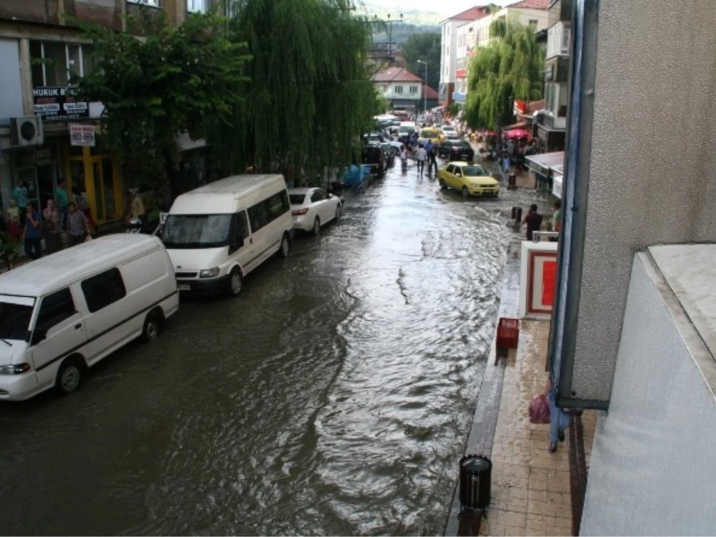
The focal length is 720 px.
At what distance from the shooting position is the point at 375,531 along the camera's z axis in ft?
24.3

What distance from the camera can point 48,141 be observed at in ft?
65.3

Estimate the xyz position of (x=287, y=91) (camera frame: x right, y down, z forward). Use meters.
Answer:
(-2.19, -5.53, 22.38)

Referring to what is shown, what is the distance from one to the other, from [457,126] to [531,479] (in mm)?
70512

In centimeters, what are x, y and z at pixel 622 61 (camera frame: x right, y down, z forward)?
(146, -114, 396)

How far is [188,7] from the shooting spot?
25287 millimetres

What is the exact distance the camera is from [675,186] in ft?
13.2

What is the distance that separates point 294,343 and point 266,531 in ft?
18.2

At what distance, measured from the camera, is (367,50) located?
25.2 m

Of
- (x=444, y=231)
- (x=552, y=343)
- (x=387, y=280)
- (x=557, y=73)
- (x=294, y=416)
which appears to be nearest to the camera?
(x=552, y=343)

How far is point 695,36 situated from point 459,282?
42.3 feet

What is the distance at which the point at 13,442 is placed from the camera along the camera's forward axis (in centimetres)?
920

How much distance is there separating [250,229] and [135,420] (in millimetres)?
7491

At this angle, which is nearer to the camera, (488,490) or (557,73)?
(488,490)

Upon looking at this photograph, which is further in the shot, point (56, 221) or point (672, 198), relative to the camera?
point (56, 221)

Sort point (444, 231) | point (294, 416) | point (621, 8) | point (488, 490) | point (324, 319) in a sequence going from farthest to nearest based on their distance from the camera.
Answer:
point (444, 231) → point (324, 319) → point (294, 416) → point (488, 490) → point (621, 8)

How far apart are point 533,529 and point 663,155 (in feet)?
14.7

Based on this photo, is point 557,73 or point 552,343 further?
point 557,73

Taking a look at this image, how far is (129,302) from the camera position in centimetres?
1191

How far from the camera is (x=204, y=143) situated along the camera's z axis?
26.7 metres

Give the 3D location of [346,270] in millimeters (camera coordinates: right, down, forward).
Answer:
(-277, 42, 17907)

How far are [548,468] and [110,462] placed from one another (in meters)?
5.23

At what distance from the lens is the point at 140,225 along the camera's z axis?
1971 centimetres
